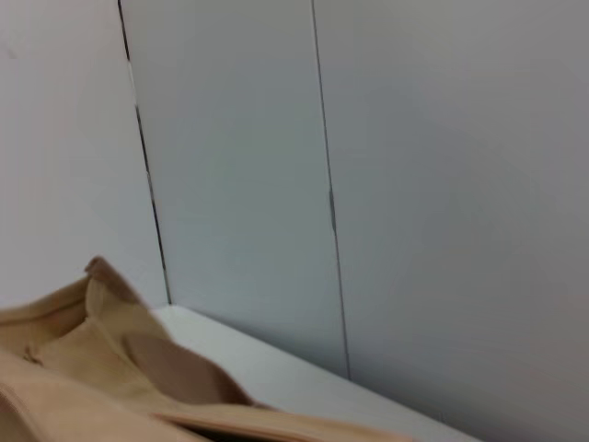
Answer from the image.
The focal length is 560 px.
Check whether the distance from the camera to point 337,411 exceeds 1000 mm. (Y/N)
N
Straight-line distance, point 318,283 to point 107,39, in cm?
about 50.5 cm
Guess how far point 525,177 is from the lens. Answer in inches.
about 18.5 in
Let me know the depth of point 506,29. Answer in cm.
about 45.1 cm
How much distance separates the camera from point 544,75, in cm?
about 43.9 cm
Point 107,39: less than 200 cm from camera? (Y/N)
Y
